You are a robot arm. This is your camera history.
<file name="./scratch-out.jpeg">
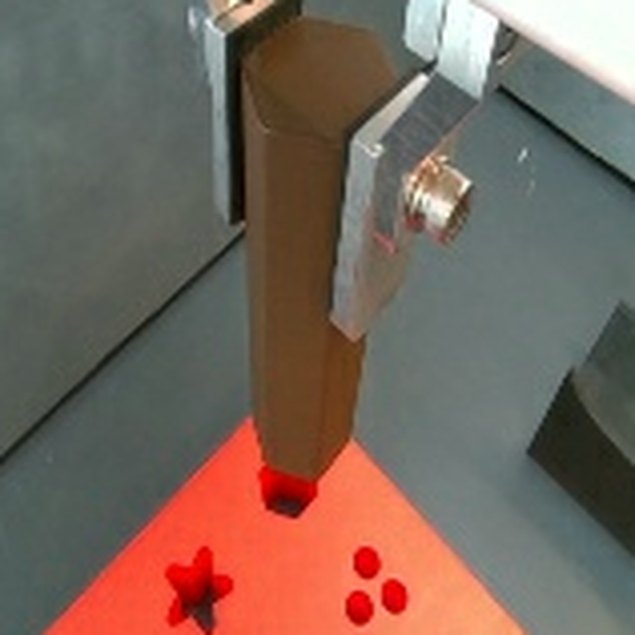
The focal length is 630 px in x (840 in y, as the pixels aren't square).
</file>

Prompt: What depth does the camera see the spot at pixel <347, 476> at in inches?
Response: 14.6

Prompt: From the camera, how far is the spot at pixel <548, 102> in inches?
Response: 24.0

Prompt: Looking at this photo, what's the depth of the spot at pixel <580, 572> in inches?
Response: 15.9

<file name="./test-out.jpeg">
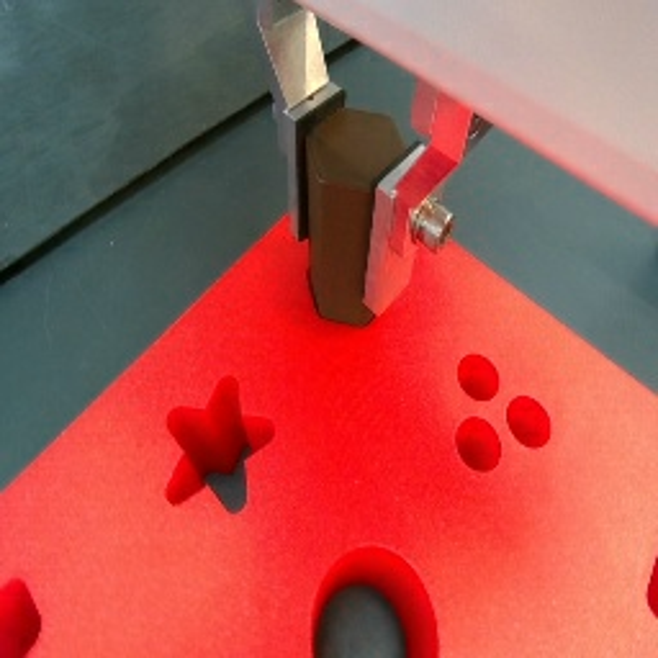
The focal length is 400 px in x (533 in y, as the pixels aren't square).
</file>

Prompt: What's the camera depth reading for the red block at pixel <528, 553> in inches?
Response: 4.7

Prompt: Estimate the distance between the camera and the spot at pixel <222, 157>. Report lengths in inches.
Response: 11.0

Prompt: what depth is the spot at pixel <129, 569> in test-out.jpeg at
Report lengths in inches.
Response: 4.6

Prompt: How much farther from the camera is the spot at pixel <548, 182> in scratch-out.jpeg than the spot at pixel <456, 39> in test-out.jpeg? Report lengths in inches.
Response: 19.7

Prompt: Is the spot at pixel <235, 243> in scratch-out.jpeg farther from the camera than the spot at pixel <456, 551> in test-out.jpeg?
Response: yes

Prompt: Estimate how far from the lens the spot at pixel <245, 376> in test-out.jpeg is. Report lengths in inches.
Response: 5.6

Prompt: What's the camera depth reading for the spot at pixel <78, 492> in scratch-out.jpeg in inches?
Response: 16.0

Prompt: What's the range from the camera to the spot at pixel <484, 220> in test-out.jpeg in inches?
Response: 9.9

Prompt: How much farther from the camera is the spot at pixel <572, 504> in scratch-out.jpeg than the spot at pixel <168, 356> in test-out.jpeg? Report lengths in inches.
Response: 11.1

